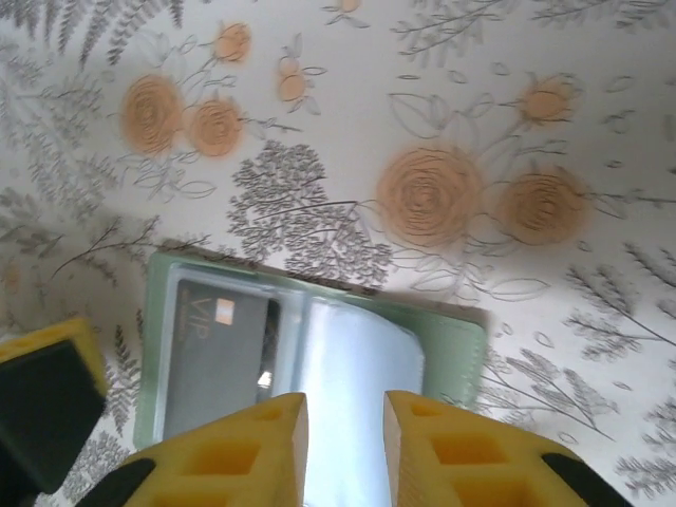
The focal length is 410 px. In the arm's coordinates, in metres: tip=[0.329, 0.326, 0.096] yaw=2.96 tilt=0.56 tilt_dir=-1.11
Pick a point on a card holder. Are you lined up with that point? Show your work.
Card holder: pixel (459, 350)
Where the gripper would land: (412, 341)
Error right in the image ≈ 0.018 m
Error up in the image ≈ -0.003 m
Image right, in the arm's axes = (cos(yaw), sin(yaw)) = (cos(2.96), sin(2.96)) = (-0.984, 0.181)
Image up, in the arm's axes = (-sin(yaw), cos(yaw)) = (-0.181, -0.984)
Move = error right × image right + error up × image up = 0.018 × (-0.984, 0.181) + (-0.003) × (-0.181, -0.984) = (-0.017, 0.006) m
New position = tip + move = (0.329, 0.326) + (-0.017, 0.006) = (0.312, 0.332) m
Length of the move = √((-0.017)² + 0.006²) = 0.018 m
Lined up (within 0.02 m)? 0.018 < 0.02, so yes
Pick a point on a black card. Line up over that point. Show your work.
Black card: pixel (217, 338)
Where the gripper would land: (412, 341)
Error right in the image ≈ -0.088 m
Error up in the image ≈ -0.002 m
Image right, in the arm's axes = (cos(yaw), sin(yaw)) = (cos(2.96), sin(2.96)) = (-0.984, 0.181)
Image up, in the arm's axes = (-sin(yaw), cos(yaw)) = (-0.181, -0.984)
Move = error right × image right + error up × image up = -0.088 × (-0.984, 0.181) + (-0.002) × (-0.181, -0.984) = (0.087, -0.014) m
New position = tip + move = (0.329, 0.326) + (0.087, -0.014) = (0.416, 0.312) m
Length of the move = √(0.087² + (-0.014)²) = 0.088 m
Already lined up (within 0.02 m)? 0.088 ≥ 0.02, so no
